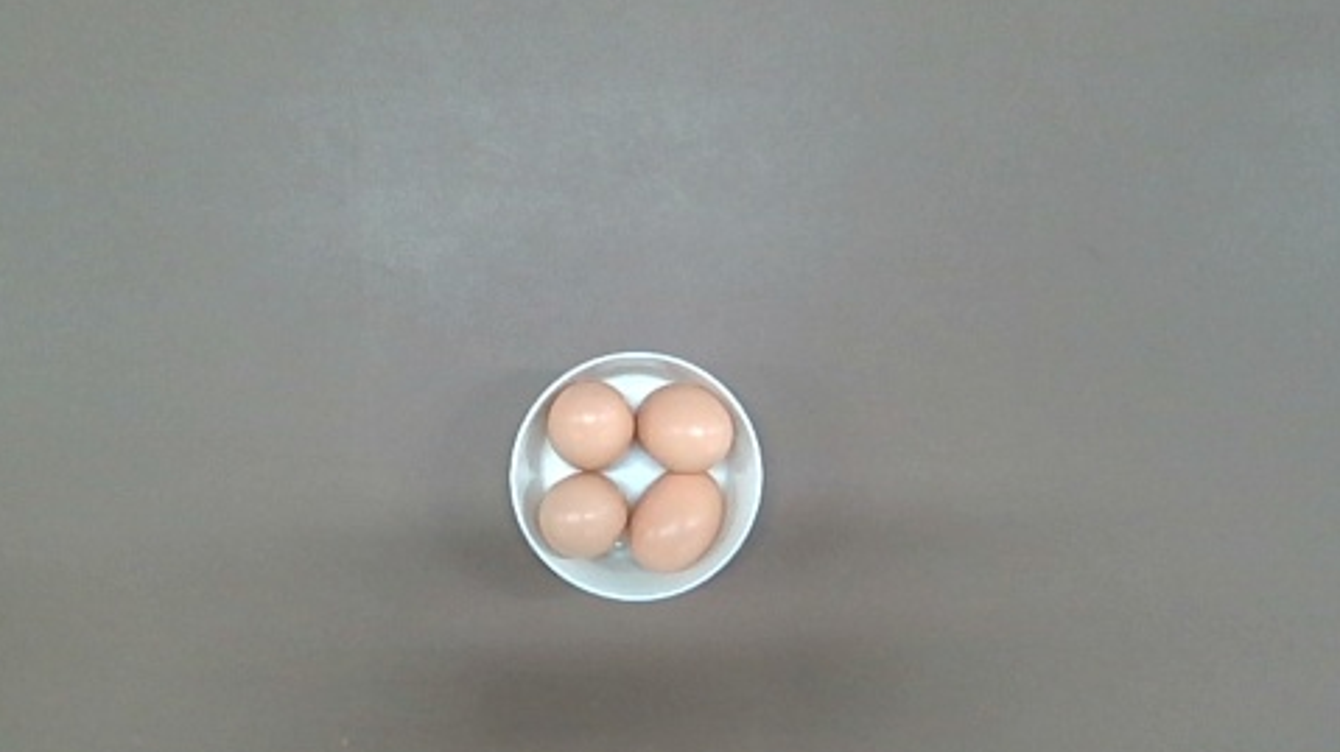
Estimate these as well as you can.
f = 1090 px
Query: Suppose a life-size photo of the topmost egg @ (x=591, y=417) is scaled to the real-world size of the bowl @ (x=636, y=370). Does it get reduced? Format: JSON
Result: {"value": "no"}
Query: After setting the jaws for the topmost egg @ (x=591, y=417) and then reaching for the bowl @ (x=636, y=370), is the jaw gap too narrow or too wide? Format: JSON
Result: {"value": "too narrow"}
